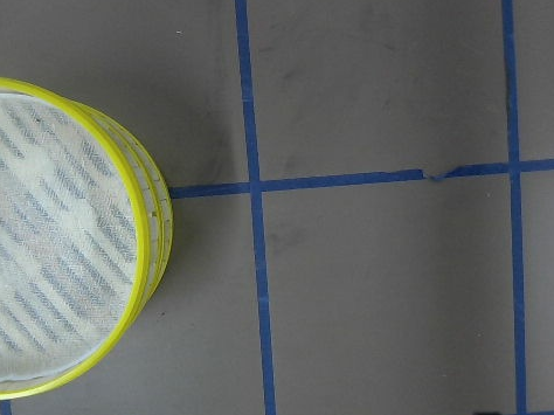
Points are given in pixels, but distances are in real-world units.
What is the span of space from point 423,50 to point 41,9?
338 mm

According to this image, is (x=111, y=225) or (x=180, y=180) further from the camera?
(x=180, y=180)

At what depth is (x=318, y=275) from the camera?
19.69 inches

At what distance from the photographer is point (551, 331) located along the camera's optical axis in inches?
20.32

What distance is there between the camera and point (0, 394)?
0.368m

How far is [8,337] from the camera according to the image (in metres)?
0.408

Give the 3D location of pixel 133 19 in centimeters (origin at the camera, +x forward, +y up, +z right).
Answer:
(47.8, 16.5, -12.5)

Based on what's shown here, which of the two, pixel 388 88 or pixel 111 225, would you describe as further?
pixel 388 88

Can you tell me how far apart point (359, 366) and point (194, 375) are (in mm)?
154

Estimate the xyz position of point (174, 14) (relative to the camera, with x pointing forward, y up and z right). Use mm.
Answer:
(480, 169, -90)

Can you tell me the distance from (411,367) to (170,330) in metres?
0.229

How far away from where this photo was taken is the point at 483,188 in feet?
1.657

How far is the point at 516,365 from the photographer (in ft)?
1.693

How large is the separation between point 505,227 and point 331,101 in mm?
199

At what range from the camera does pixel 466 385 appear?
20.24 inches

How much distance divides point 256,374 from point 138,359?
4.34 inches

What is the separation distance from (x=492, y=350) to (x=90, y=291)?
0.368 m

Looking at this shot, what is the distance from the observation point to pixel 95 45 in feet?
1.567

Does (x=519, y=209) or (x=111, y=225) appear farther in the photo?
(x=519, y=209)

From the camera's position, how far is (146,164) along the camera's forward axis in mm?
444

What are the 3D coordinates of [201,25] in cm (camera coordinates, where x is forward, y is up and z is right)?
(48.2, 16.0, -6.6)
